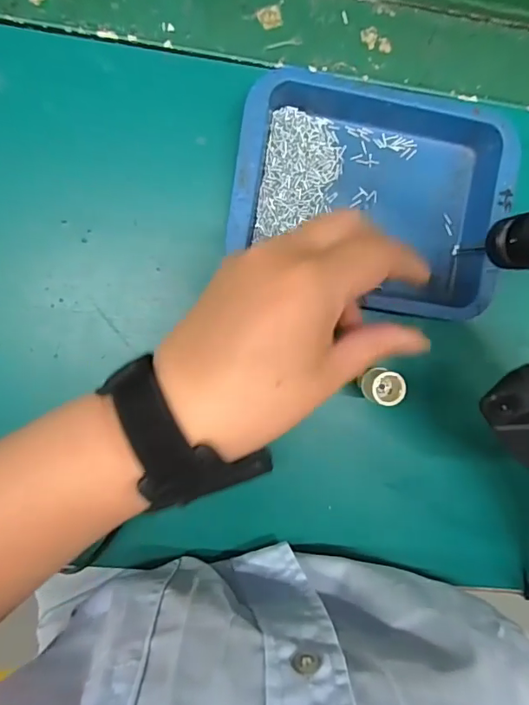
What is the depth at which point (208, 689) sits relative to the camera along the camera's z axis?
0.585 ft

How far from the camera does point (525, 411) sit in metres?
0.20

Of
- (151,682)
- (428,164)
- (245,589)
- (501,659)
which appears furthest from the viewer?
(428,164)

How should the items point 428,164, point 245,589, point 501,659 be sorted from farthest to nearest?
point 428,164, point 245,589, point 501,659

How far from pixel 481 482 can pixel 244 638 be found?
198 mm

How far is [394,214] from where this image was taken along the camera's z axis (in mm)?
294

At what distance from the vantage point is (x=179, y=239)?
0.938ft

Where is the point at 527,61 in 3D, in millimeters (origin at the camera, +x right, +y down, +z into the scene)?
(163, -180, 301)

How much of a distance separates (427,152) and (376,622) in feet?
0.86

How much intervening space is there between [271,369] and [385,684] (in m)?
0.13

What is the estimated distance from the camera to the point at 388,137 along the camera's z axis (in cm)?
29.1

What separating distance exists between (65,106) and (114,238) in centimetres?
7.6

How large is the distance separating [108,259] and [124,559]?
0.18m

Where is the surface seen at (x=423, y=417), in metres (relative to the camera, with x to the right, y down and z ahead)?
(0.107, 0.043, 0.324)

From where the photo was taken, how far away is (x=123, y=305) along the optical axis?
28.3 cm

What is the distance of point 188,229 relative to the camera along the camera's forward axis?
0.29m

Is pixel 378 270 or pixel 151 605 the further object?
pixel 151 605

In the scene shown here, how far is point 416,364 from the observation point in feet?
1.06

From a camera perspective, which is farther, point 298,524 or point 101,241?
point 298,524

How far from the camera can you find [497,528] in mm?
319

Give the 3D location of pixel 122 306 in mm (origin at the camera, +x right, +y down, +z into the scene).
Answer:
(-83, -27, 283)

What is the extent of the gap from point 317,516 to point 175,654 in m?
0.14

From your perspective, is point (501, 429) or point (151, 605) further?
point (151, 605)
